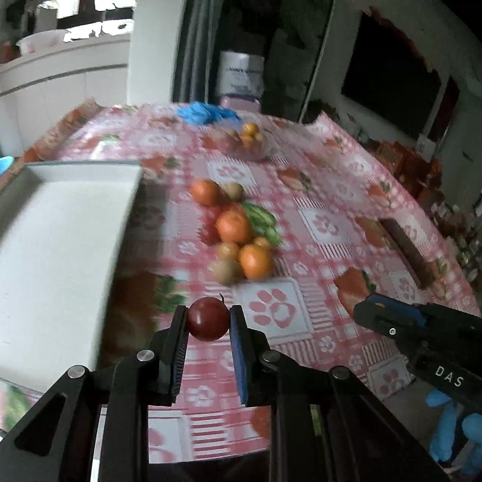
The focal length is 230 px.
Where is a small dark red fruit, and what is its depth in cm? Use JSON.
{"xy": [209, 319], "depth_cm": 10.5}
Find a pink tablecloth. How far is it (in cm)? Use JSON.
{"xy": [337, 207], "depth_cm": 36.4}
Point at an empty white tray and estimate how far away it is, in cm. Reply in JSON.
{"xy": [33, 244], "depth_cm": 21.1}
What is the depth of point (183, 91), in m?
1.120
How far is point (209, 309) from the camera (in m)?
0.108
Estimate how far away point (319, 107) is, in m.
1.731
